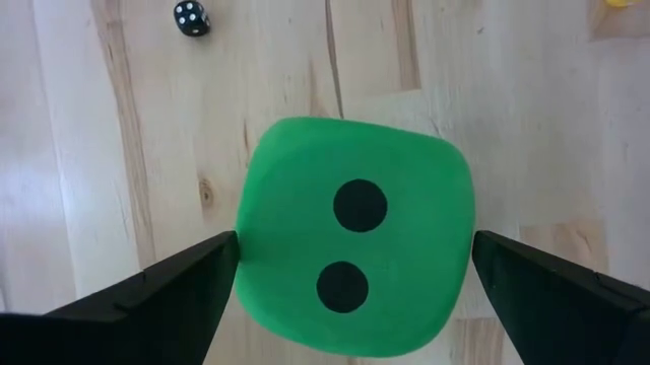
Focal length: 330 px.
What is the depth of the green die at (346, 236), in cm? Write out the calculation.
Actual size ~ 7.6 cm
Edge pixels: (237, 215), (467, 261)
Apparent size = sqrt((467 - 237)**2 + (261 - 215)**2) = 235 px
Distance from the camera = focal length * actual size / apparent size = 330 * 7.6 / 235 = 10.7 cm
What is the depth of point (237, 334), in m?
0.191
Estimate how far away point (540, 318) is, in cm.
7.8
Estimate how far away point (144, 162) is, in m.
0.192
